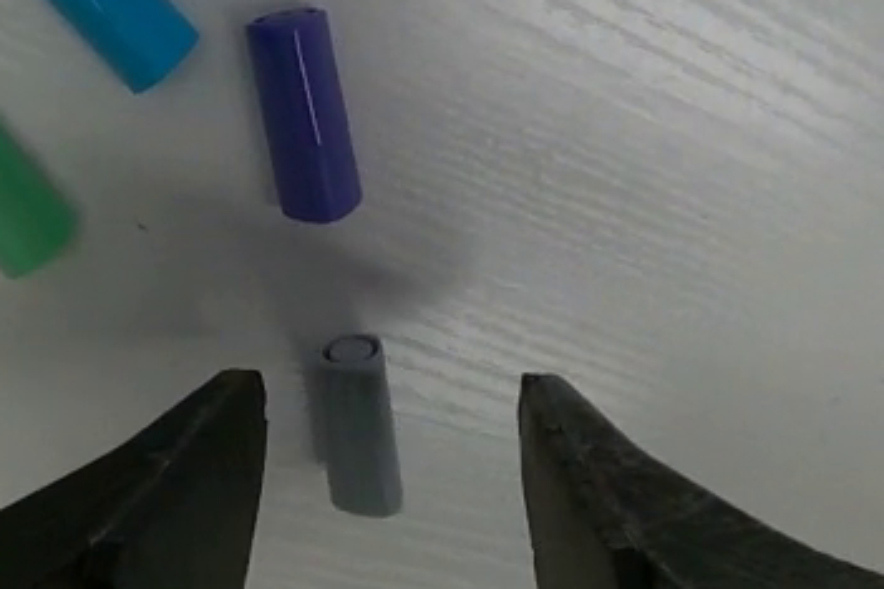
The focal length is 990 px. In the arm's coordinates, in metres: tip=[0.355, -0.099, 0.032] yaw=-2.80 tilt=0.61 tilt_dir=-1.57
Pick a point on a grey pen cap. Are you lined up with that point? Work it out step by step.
Grey pen cap: pixel (356, 421)
Going straight down, the gripper lands at: (369, 349)
Gap right in the picture ≈ -0.003 m
Gap up in the picture ≈ -0.013 m
Picture right, in the arm's axes = (cos(yaw), sin(yaw)) = (cos(-2.80), sin(-2.80)) = (-0.942, -0.335)
Picture up, in the arm's axes = (-sin(yaw), cos(yaw)) = (0.335, -0.942)
Move = gap right × picture right + gap up × picture up = -0.003 × (-0.942, -0.335) + (-0.013) × (0.335, -0.942) = (-0.002, 0.013) m
New position = tip + move = (0.355, -0.099) + (-0.002, 0.013) = (0.353, -0.086) m
Distance to move = √((-0.002)² + 0.013²) = 0.013 m
Lined up (within 0.02 m)? 0.013 < 0.02, so yes
